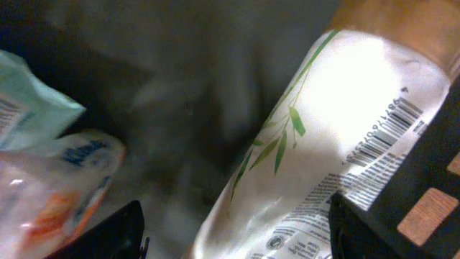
Operator: Self-check: in my camera frame, up or down to aim at the pale green packet?
Robot: Shift up, then it points at the pale green packet.
Operator: Self-check: in my camera frame, up or down to aim at the bronze-coloured cap?
Robot: Shift up, then it points at the bronze-coloured cap.
Operator: Tell me the along-axis distance from the gripper's tips to the pale green packet. Use centimeters.
Robot: Close to 1.0 centimeters.
